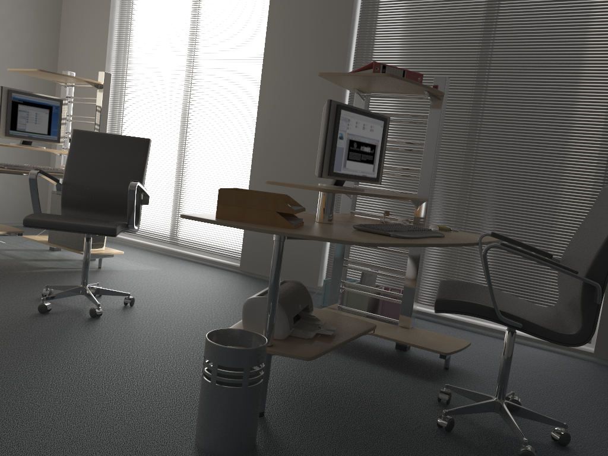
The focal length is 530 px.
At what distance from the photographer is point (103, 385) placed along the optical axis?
6.96 ft

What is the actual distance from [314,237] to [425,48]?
2.59 m

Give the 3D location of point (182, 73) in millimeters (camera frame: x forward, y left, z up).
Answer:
(5216, 1203, 1526)

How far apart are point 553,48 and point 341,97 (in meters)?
1.52

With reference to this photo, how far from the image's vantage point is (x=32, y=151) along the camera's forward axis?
5.80 metres

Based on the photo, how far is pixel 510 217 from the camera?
3.61 meters

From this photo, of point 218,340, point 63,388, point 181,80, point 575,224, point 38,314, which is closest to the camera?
point 218,340

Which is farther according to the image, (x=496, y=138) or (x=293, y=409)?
(x=496, y=138)

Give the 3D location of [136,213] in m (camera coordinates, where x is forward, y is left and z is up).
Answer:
(3.31, 1.05, 0.09)

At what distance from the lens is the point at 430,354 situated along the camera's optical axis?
305cm

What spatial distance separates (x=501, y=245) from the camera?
1861 mm

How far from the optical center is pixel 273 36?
4.45 metres

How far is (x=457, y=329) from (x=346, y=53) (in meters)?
2.25

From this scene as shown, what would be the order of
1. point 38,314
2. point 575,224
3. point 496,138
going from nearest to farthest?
1. point 38,314
2. point 575,224
3. point 496,138

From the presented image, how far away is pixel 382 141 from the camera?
2.85m

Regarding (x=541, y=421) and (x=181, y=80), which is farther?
(x=181, y=80)

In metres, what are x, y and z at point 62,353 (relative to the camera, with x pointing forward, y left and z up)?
(2.40, 1.10, -0.57)

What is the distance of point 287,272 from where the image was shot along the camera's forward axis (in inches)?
175

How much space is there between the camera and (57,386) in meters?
2.06

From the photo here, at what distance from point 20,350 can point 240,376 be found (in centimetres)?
115

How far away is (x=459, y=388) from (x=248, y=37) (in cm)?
368

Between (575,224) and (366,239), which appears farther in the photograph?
(575,224)

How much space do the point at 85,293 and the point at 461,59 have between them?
2.96 metres
